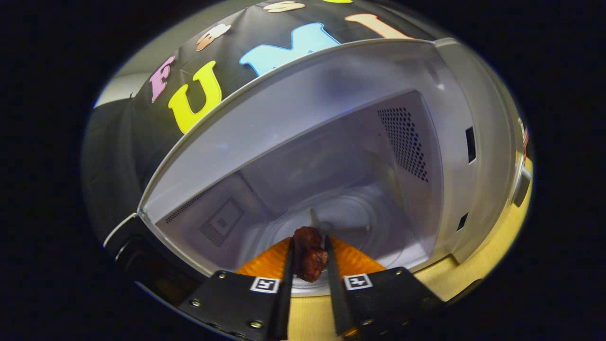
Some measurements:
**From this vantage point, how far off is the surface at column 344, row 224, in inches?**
8.6 in

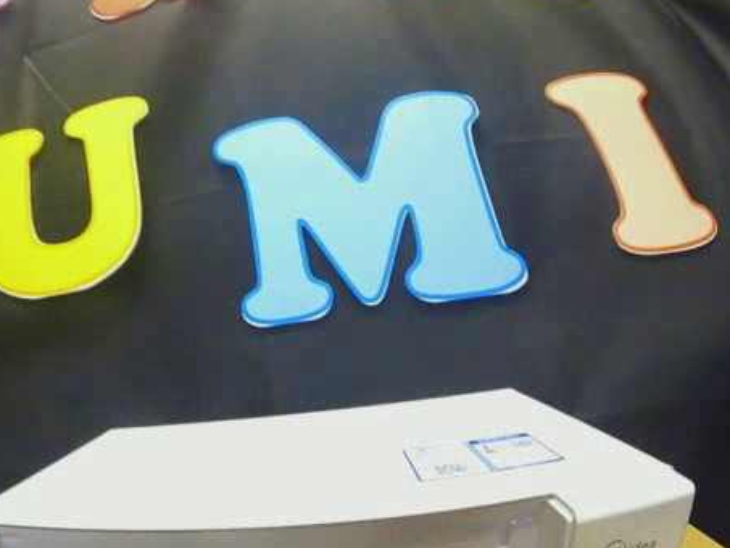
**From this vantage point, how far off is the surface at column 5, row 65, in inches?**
27.9 in

